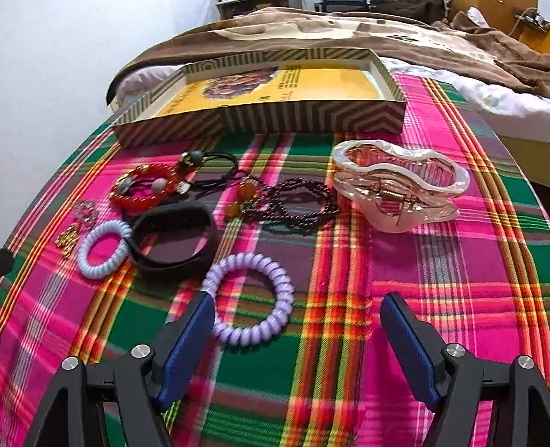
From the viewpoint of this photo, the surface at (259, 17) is 38.2 inches away.
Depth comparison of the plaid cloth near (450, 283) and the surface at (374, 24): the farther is the surface at (374, 24).
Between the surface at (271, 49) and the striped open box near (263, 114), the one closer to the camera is the striped open box near (263, 114).
